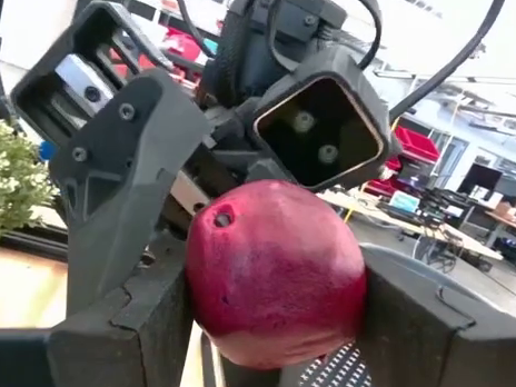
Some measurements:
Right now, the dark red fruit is 3.1 cm from the gripper tips.
